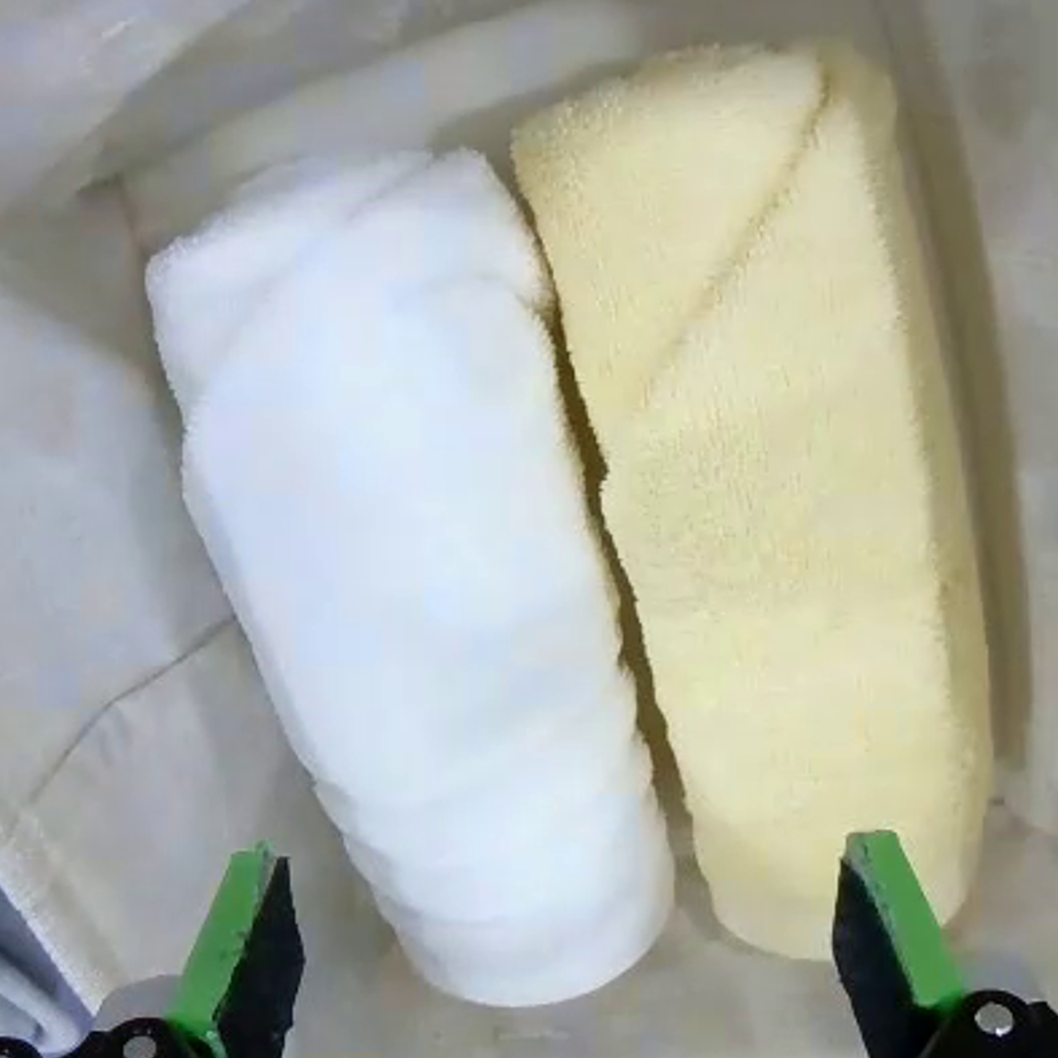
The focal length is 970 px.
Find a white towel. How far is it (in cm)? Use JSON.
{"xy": [406, 584], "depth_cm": 20.1}
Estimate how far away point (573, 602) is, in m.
0.218
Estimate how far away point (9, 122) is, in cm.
15.0
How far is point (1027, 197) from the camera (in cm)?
17.1
